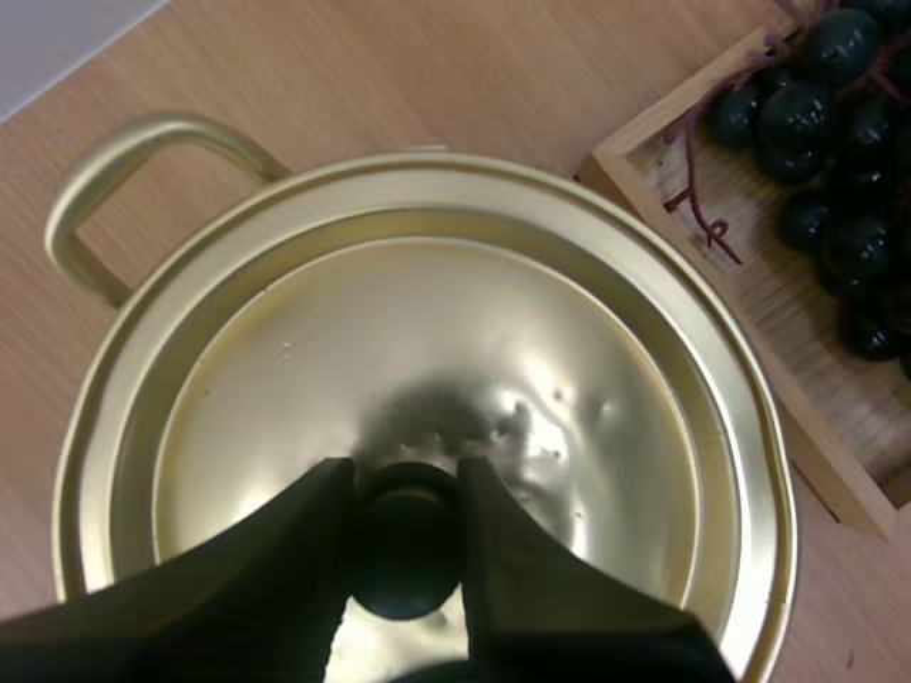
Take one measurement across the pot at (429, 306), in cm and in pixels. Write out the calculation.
Real size ≈ 16.2 cm
Edge pixels: (98, 353), (781, 434)
Size in the image = √((781 − 98)² + (434 − 353)²) = 688 px
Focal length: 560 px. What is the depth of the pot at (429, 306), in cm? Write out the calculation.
Distance = focal length × real size ÷ size in the image = 560 × 16.2 ÷ 688 = 13.2 cm
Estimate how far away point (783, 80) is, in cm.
17.1
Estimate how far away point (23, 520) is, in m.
0.203
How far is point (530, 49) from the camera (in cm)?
20.9
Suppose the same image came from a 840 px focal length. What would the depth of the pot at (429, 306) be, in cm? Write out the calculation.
Distance = focal length × real size ÷ size in the image = 840 × 16.2 ÷ 688 = 19.8 cm
